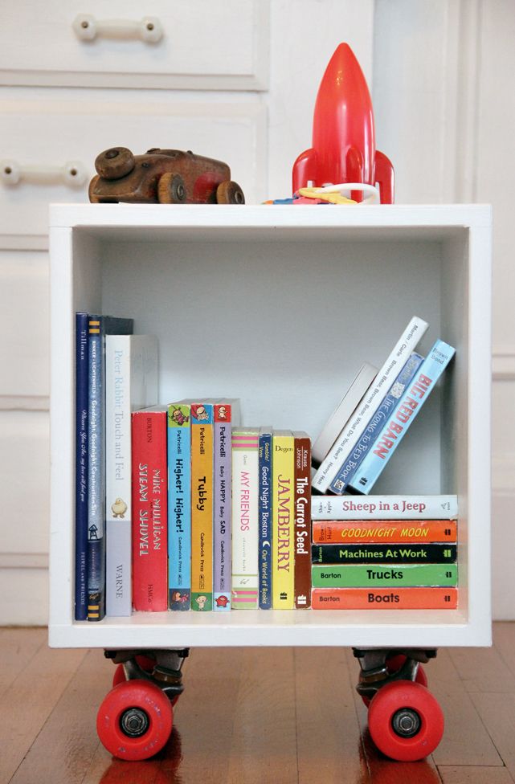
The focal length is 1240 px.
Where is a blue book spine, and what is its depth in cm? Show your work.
Location: (82, 472)
Endpoints: (82, 313), (82, 619)
Apparent size = 619 - 313 = 306 px
Physical size ~ 24.9 cm
Depth = focal length * physical size / apparent size = 1240 * 24.9 / 306 = 100.9 cm
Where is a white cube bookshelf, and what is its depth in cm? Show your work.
Location: (287, 374)
Endpoints: (123, 204), (489, 641)
Apparent size = sqrt((489 - 123)**2 + (641 - 204)**2) = 570 px
Physical size ~ 53.2 cm
Depth = focal length * physical size / apparent size = 1240 * 53.2 / 570 = 115.7 cm
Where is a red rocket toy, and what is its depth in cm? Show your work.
Location: (344, 133)
Endpoints: (339, 45), (352, 198)
Apparent size = sqrt((352 - 339)**2 + (198 - 45)**2) = 154 px
Physical size ~ 13.6 cm
Depth = focal length * physical size / apparent size = 1240 * 13.6 / 154 = 109.5 cm
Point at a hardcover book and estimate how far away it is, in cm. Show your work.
Location: (97, 459)
Endpoints: (92, 618), (102, 317)
Apparent size = sqrt((102 - 92)**2 + (618 - 317)**2) = 301 px
Physical size ~ 24.6 cm
Depth = focal length * physical size / apparent size = 1240 * 24.6 / 301 = 101.3 cm
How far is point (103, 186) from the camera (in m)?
1.02
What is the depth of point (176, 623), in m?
1.00
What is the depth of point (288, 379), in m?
1.19
